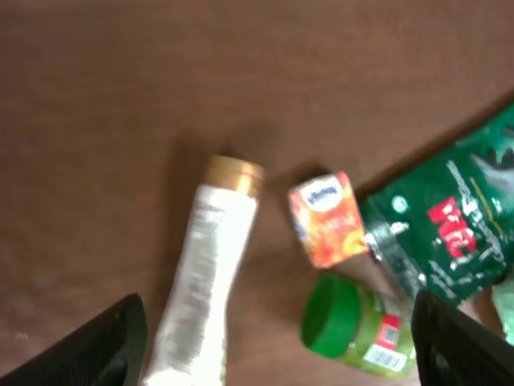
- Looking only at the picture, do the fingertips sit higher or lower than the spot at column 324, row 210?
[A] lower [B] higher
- A
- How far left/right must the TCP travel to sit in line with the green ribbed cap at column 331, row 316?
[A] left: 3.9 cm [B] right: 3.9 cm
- B
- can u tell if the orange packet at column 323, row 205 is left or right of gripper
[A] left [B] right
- B
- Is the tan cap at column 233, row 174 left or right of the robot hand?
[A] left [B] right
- A
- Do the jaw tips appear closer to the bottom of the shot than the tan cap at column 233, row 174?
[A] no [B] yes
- B
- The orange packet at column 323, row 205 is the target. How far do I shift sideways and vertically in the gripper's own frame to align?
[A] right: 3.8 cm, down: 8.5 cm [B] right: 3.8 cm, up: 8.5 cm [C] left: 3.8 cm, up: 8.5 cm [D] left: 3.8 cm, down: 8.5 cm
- A
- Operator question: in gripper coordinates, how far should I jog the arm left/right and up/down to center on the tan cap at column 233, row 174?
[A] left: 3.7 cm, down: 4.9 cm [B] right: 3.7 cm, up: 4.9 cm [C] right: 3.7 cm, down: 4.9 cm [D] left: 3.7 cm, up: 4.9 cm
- A
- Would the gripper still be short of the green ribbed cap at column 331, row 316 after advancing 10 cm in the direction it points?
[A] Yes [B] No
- A
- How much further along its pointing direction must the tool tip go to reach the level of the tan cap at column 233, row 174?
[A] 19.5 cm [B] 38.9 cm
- A
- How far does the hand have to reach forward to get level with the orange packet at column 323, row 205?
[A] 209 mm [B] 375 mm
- A
